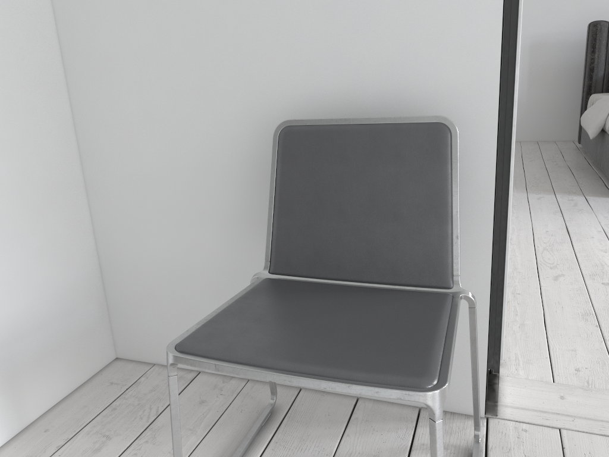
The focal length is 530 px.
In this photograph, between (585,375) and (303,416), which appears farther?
(585,375)

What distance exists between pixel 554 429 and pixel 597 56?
4.61 m

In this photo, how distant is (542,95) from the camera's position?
559cm

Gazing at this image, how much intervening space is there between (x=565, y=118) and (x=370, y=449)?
17.3 feet

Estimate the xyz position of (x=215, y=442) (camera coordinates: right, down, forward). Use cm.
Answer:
(-23, 56, 136)

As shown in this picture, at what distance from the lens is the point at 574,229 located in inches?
110

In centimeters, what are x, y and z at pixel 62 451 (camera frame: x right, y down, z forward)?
(-63, 58, 136)

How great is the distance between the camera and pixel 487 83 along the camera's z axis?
1157mm

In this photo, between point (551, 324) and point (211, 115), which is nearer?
point (211, 115)

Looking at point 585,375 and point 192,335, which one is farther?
point 585,375

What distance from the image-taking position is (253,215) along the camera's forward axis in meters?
1.46

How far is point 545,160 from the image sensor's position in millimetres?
4665

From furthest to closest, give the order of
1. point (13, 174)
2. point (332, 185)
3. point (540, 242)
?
point (540, 242)
point (13, 174)
point (332, 185)

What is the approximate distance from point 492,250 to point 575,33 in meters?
4.94

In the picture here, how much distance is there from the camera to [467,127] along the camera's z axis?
1198 mm

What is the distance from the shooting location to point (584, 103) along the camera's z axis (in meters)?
5.03

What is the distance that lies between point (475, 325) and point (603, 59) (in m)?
4.79

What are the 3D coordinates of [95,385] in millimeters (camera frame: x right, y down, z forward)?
(-654, 496, 1651)

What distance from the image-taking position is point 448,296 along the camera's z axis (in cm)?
108

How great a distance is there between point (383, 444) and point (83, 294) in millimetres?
1005

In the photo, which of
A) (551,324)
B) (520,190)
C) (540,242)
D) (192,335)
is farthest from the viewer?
(520,190)

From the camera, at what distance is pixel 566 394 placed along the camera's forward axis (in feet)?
4.78

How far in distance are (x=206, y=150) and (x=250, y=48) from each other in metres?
0.30
